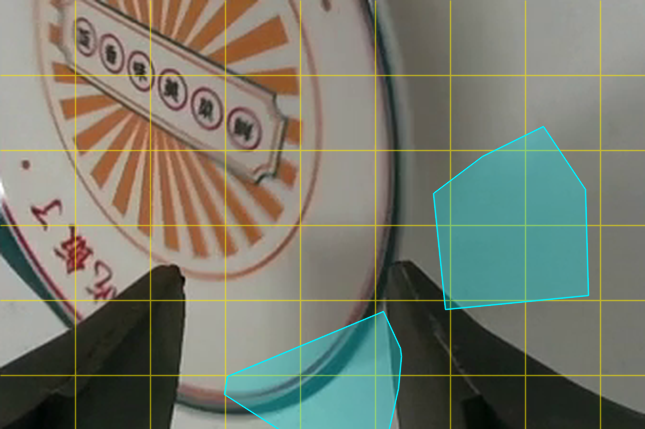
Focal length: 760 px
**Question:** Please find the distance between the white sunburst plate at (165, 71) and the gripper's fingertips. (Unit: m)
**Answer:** 0.087 meters

